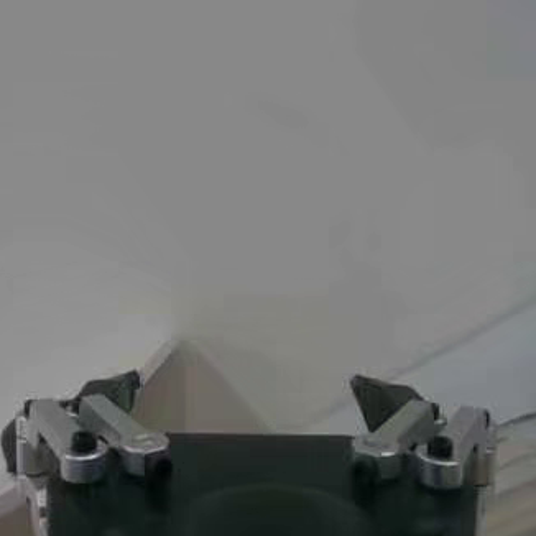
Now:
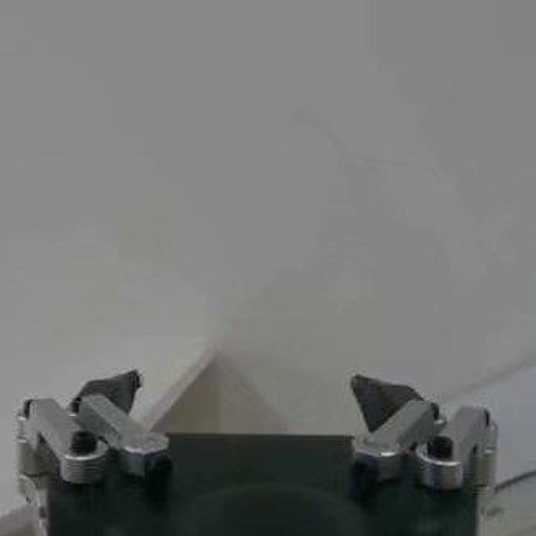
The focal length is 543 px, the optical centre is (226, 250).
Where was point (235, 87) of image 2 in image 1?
[187, 80]
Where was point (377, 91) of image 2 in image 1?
[324, 79]
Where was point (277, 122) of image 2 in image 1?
[229, 112]
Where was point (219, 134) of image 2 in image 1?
[173, 126]
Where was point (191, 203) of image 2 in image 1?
[149, 195]
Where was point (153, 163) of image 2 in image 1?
[109, 157]
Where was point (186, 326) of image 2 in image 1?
[150, 317]
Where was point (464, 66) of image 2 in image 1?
[405, 52]
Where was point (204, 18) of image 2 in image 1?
[153, 12]
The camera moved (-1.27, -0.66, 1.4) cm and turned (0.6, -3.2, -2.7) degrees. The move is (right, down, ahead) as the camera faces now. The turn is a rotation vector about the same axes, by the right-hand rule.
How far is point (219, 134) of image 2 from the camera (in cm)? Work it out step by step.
Match in image 1: (173, 126)
Lens distortion: small
With the camera's turn undone = (173, 126) rotated by (-0.6, 3.2, 2.7) degrees = (209, 131)
Disparity in x = 209 - 219 = -10 px
Pixels from centre = 209 - 226 = -17 px
Depth = (focal length · move right - pixels from centre · move ahead) / disparity = (543 · (-1.27) - (-17) · 1.4) / (-10) = (-689.61 - (-23.8)) / (-10) = -665.81 / (-10) = 66.6 cm
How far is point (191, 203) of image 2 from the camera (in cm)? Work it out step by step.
Match in image 1: (149, 195)
Lens distortion: small
With the camera's turn undone = (149, 195) rotated by (-0.6, 3.2, 2.7) degrees = (182, 198)
Disparity in x = 182 - 191 = -9 px, too small to triangulate
Estimated depth ≈ 69.7 cm
